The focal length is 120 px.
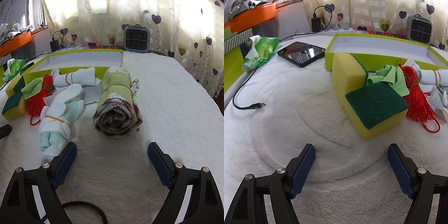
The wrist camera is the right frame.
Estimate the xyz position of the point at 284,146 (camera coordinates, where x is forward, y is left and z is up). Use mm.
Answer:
(125, 59, -37)

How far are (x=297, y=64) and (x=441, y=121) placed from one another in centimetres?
28.3

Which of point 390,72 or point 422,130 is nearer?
point 422,130

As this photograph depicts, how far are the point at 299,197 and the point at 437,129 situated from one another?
0.567 feet

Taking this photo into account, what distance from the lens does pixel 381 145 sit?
0.116 metres

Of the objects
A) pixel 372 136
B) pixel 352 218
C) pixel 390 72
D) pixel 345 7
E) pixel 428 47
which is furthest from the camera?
pixel 345 7

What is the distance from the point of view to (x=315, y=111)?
15.5 cm

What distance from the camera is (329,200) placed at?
0.283ft

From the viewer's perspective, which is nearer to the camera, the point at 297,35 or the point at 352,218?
the point at 352,218

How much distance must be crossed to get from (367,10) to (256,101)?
563mm

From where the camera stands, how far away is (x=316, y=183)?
0.098 m

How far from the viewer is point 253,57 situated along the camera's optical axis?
0.270 m

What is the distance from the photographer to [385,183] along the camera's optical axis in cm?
9.0

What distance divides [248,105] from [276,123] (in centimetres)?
8.8

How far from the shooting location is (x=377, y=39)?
0.277m

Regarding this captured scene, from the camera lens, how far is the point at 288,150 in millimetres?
121

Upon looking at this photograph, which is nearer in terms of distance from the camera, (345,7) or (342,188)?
(342,188)

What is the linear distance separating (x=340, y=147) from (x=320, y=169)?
3.0cm

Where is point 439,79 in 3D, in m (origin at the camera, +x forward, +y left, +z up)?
(0.144, -0.168, 0.055)

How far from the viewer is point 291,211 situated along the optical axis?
0.045 m

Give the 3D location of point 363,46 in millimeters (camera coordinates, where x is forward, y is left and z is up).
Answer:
(285, -66, 171)

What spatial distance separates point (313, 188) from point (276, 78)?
0.213 m

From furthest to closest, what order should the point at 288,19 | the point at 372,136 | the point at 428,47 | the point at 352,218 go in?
the point at 288,19 → the point at 428,47 → the point at 372,136 → the point at 352,218
